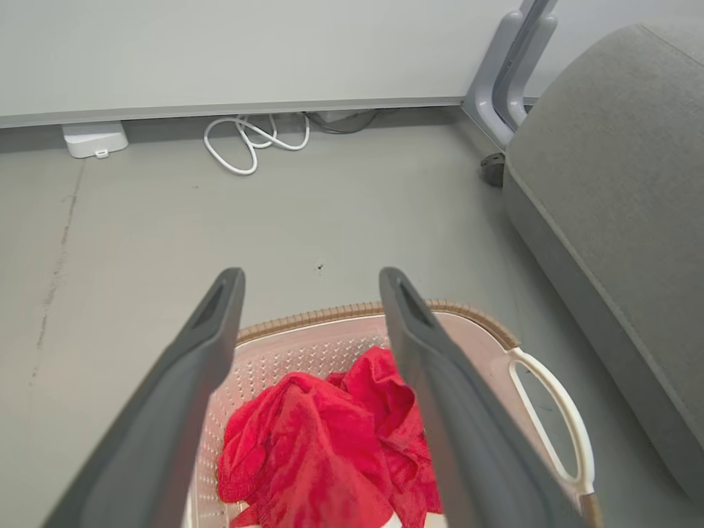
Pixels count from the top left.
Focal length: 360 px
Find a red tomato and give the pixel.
The camera can't see the red tomato from here.
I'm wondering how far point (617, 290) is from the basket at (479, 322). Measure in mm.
I'd say 193 millimeters.
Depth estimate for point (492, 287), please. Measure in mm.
About 561 millimeters from the camera.
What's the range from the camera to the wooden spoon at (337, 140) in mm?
I don't see a wooden spoon.
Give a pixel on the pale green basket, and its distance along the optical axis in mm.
This photo doesn't show any pale green basket.
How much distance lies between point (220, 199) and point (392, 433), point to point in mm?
Around 435 millimeters, point to point.
